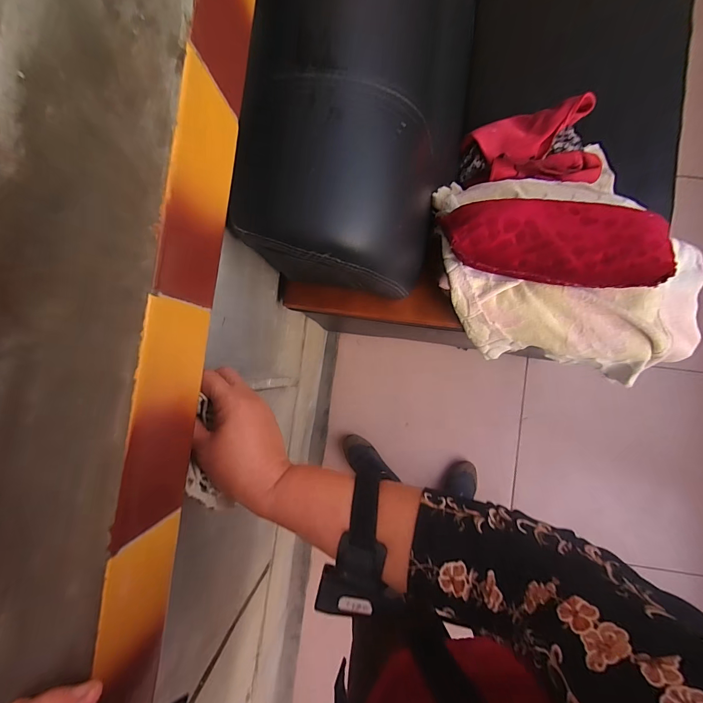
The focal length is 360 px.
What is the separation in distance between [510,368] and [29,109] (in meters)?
1.26

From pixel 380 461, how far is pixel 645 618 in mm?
987

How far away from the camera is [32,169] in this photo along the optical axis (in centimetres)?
21.0

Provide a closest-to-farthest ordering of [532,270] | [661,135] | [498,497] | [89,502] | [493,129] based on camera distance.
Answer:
1. [89,502]
2. [532,270]
3. [493,129]
4. [661,135]
5. [498,497]

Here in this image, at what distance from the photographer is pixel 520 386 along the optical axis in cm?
123.2

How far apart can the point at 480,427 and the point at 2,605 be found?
3.958ft

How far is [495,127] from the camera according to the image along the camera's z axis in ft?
2.39

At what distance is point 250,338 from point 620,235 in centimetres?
55.8

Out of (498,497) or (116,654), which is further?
(498,497)

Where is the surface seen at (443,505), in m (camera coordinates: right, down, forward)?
(0.069, 0.115, 0.272)

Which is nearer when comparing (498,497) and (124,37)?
(124,37)

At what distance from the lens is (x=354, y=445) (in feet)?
3.87

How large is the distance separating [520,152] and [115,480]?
867 millimetres

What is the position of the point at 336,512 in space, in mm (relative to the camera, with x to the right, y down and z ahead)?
(-11, 121, 275)

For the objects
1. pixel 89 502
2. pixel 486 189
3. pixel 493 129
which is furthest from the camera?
pixel 493 129

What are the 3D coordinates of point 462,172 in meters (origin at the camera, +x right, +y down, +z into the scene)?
(0.238, -0.384, 0.782)

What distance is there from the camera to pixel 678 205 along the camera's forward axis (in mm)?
1561

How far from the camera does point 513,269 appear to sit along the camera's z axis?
1.752 ft

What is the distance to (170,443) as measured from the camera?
0.26 meters

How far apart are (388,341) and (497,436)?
0.49 m

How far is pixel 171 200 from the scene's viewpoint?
0.713 ft

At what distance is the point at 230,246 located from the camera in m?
0.42

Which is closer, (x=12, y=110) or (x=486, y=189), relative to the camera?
(x=12, y=110)
